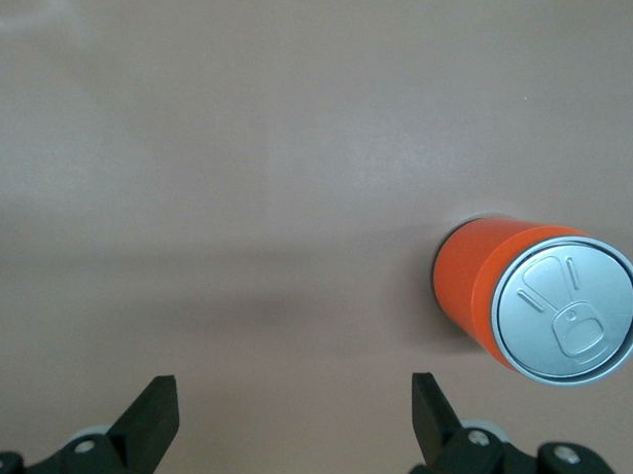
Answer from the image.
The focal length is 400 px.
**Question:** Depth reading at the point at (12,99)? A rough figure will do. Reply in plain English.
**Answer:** About 60 centimeters from the camera.

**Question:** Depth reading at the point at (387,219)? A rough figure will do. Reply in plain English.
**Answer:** About 61 centimeters from the camera.

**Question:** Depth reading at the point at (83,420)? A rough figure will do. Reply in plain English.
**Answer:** About 67 centimeters from the camera.

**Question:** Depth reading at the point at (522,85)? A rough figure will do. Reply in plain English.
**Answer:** About 58 centimeters from the camera.

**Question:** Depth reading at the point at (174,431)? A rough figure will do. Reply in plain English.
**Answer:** About 16 centimeters from the camera.

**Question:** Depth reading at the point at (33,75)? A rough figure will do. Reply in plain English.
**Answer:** About 60 centimeters from the camera.

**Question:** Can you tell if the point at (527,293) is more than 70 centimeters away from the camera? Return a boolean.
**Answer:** false

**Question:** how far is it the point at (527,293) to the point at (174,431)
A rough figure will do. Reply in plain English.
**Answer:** They're about 39 centimeters apart.

